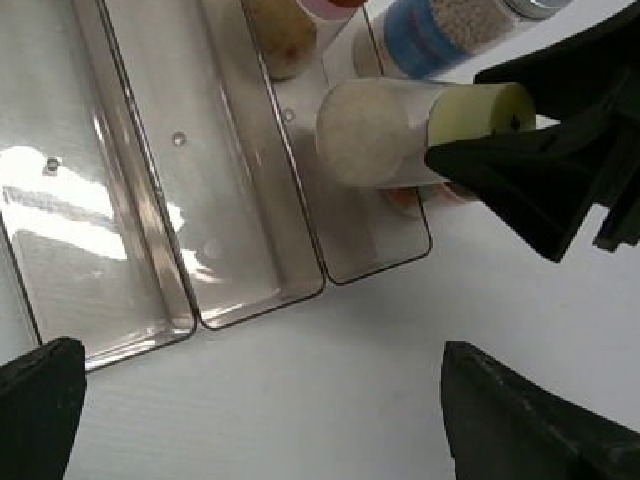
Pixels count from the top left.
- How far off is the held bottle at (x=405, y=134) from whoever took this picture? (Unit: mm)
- 339 mm
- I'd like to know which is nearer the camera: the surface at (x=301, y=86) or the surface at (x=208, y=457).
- The surface at (x=208, y=457)
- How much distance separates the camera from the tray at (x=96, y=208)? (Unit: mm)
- 378 mm
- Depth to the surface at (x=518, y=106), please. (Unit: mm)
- 318 mm
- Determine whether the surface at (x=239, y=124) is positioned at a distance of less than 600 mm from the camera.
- Yep
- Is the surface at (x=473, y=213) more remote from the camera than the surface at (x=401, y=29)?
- Yep
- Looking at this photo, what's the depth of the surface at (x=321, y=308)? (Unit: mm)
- 438 mm
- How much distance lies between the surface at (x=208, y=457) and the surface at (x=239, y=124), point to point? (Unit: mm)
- 209 mm
